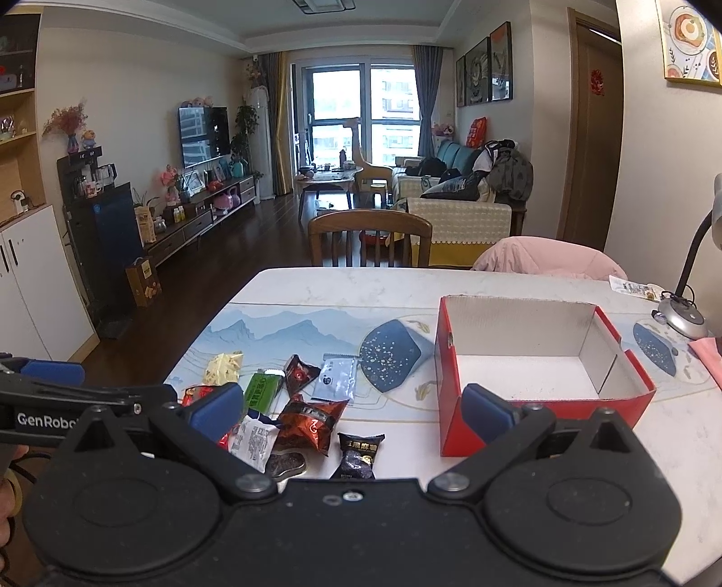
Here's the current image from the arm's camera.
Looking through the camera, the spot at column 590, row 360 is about 47 centimeters away.
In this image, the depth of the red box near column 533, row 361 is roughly 51 centimeters.
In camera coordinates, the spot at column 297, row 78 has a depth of 426 centimeters.
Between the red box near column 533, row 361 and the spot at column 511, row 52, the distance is 260 centimeters.
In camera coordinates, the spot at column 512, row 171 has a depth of 196 centimeters.
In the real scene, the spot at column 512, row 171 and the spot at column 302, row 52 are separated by 406 centimeters, point to point.
